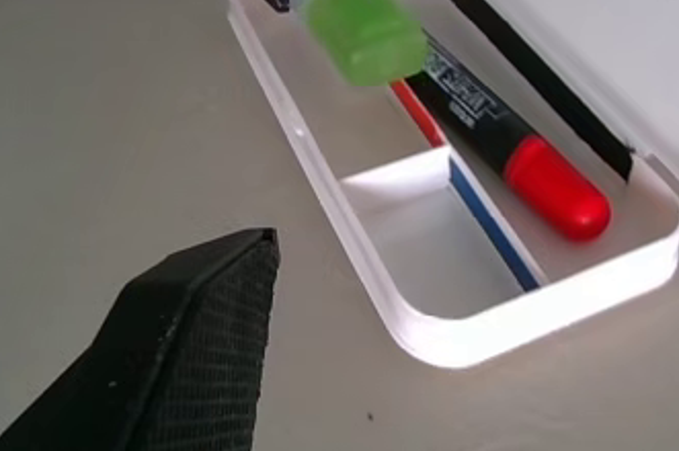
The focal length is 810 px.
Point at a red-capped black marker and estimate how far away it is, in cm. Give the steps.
Location: (524, 158)
Edge pixels: (490, 163), (526, 124)
Size in the image = sqrt((526 - 490)**2 + (163 - 124)**2) = 53 px
Physical size ~ 1.6 cm
Depth = focal length * physical size / size in the image = 810 * 1.6 / 53 = 24.5 cm
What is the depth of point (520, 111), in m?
0.273
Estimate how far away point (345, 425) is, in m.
0.202
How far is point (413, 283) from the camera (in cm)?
22.9
